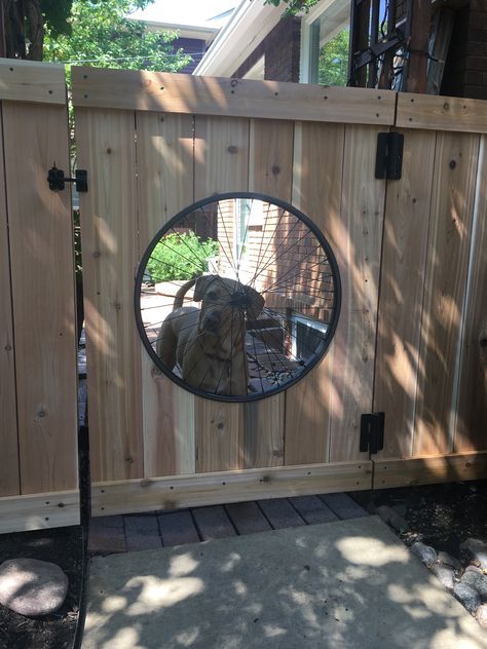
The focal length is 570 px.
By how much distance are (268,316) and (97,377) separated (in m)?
0.89

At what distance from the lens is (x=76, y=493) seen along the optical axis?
2350mm

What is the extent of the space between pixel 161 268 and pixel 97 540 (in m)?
1.26

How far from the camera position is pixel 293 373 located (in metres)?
2.70

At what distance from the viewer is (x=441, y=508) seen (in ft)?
8.81

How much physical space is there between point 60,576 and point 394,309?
1.79 metres

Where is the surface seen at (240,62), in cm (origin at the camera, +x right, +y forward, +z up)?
(-4, 861, 397)

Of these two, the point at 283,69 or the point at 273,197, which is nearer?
the point at 273,197

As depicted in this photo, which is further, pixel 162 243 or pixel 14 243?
pixel 162 243

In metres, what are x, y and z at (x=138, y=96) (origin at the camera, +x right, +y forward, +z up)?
(-0.41, 2.20, 0.88)

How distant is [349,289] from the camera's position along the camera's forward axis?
101 inches

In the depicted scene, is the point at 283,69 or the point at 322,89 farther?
the point at 283,69

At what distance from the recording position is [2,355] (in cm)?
222

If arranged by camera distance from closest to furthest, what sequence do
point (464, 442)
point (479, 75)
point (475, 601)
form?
point (475, 601) < point (464, 442) < point (479, 75)

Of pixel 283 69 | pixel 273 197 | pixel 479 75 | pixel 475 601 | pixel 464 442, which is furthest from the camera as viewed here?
pixel 283 69

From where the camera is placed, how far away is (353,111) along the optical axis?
7.99 ft

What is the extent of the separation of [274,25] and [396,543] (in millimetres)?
6411

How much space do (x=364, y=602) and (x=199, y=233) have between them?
5.51ft

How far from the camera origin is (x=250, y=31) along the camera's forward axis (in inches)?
283

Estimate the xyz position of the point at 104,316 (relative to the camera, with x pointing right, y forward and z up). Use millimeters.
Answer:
(-569, 2326, 32)

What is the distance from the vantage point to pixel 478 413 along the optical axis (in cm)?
285

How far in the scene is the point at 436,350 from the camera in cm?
276

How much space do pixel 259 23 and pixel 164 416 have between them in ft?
19.7
